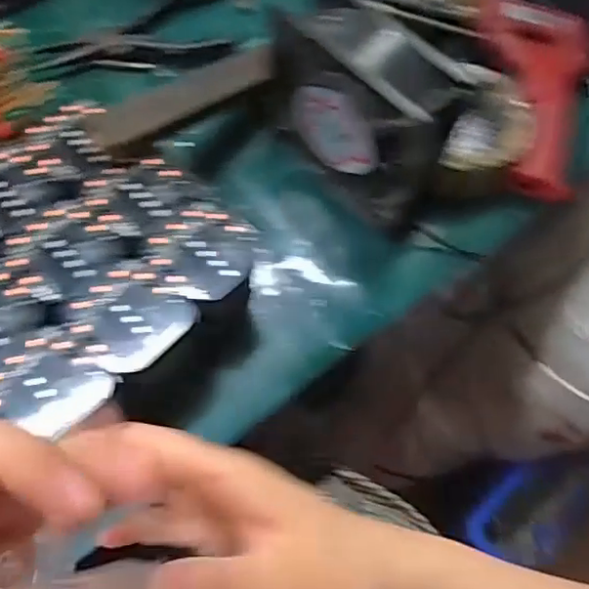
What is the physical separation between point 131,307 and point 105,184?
8.0cm

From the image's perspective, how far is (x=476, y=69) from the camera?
40.2 cm

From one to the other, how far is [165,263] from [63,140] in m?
0.10

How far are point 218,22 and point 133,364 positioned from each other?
30.0cm

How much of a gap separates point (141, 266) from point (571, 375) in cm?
46.6

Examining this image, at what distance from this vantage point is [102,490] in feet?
0.45

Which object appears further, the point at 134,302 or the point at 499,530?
the point at 499,530

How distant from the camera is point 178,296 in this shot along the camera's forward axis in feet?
1.01

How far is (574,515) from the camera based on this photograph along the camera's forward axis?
3.270 feet

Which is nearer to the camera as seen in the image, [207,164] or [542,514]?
[207,164]

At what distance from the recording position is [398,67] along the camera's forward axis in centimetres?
32.4

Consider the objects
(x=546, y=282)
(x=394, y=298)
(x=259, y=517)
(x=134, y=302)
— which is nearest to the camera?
(x=259, y=517)

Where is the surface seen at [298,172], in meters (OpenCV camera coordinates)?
(0.002, -0.091, 0.438)

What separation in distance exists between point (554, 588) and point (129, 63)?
420 millimetres

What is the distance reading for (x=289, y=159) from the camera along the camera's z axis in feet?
1.43

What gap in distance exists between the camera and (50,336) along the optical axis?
0.965 ft

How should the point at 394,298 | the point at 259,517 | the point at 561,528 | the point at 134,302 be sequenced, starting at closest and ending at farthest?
the point at 259,517 < the point at 134,302 < the point at 394,298 < the point at 561,528

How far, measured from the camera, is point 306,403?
1.04 metres

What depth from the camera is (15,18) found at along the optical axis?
463mm

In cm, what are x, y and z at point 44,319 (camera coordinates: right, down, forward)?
(-12.9, 1.3, 29.9)

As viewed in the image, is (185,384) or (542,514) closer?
(185,384)

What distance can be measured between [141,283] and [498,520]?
874mm

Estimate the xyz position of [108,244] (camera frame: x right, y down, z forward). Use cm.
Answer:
(-10.2, -2.8, 31.8)
